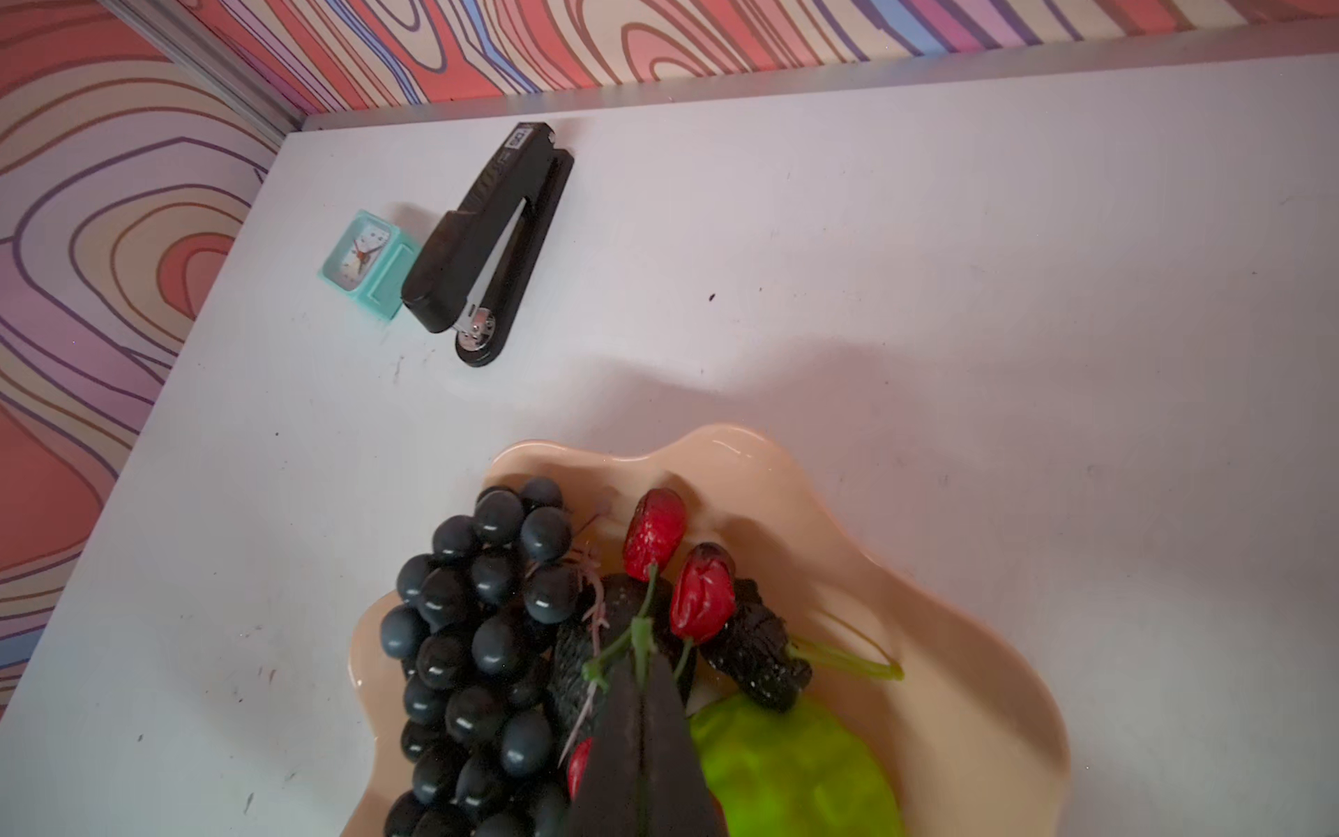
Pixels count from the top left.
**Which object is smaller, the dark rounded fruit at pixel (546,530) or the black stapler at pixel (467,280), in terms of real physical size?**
the dark rounded fruit

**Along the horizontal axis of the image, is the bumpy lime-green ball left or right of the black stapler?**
right

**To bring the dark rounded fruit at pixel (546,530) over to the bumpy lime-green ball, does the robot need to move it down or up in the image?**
down

